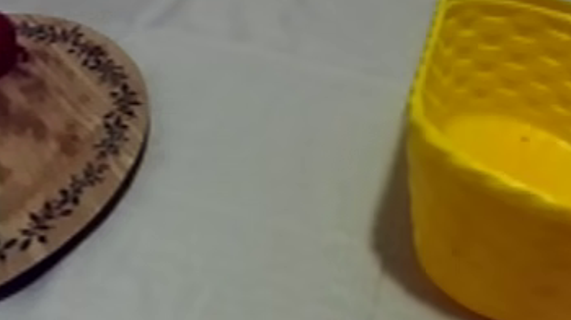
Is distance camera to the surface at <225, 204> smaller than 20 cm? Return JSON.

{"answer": false}

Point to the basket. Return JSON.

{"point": [557, 258]}

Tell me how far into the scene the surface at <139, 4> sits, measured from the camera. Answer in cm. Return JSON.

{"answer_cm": 53.3}

